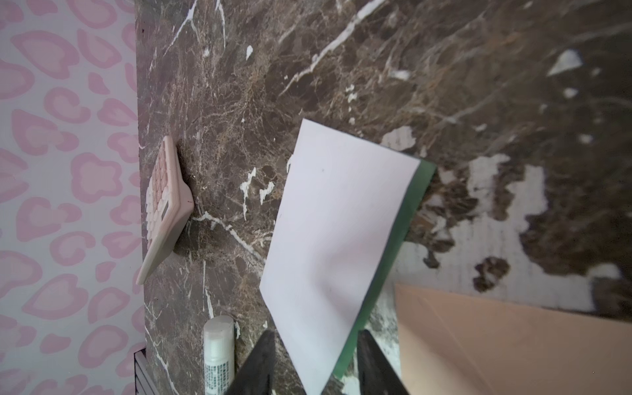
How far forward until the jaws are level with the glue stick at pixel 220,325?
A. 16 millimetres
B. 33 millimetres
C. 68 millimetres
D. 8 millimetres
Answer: C. 68 millimetres
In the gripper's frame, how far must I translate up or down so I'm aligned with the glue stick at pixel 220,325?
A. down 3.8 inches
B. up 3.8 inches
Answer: A. down 3.8 inches
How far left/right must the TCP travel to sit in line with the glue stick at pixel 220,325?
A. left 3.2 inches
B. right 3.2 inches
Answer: A. left 3.2 inches
